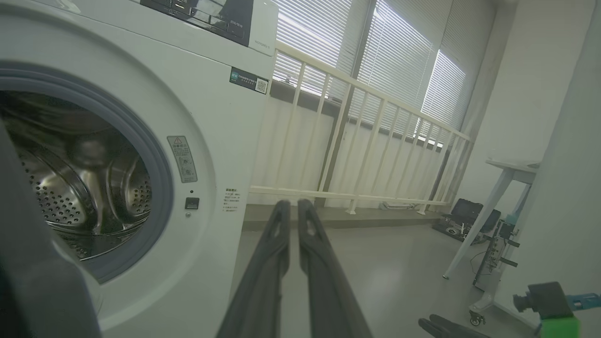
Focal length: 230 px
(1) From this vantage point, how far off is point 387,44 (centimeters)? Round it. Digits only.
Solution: 176
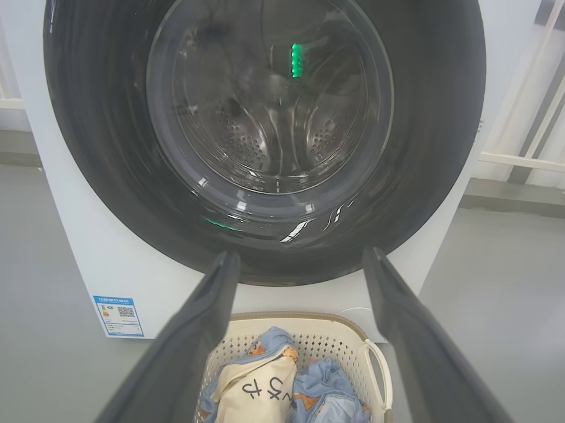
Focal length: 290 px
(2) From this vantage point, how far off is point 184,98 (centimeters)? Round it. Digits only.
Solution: 39
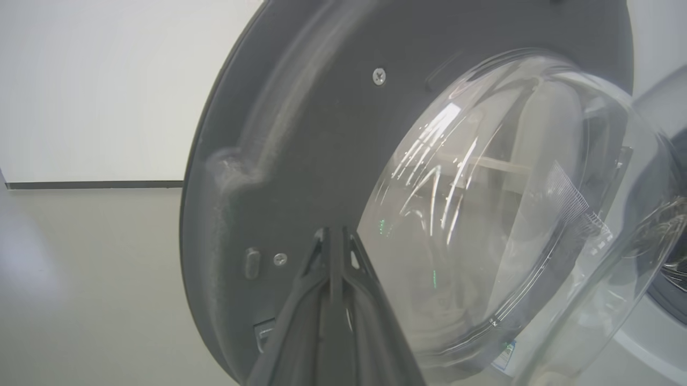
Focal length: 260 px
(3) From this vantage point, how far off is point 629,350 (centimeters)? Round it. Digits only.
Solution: 38
